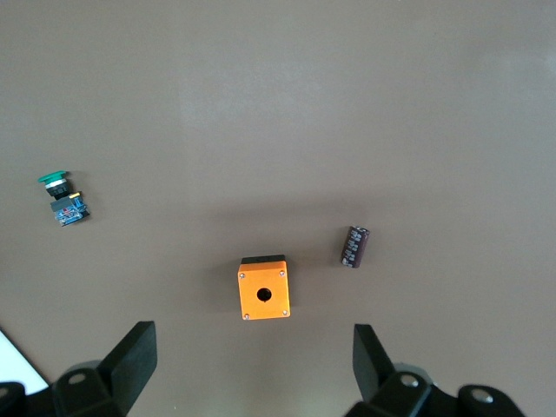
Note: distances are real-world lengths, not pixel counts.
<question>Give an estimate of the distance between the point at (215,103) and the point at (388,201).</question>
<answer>31.0 centimetres</answer>
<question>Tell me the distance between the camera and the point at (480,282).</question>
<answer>57.0 centimetres</answer>
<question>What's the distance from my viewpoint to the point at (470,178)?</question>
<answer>53.2 centimetres</answer>
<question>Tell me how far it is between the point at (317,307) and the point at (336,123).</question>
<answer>30.6 centimetres</answer>
